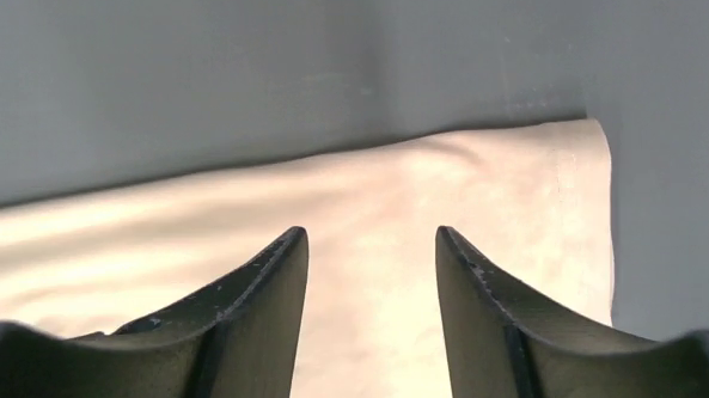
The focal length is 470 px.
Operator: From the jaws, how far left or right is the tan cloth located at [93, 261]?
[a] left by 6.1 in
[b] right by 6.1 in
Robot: a
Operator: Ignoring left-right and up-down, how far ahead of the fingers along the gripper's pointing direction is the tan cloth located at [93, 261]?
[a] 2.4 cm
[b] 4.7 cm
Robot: b
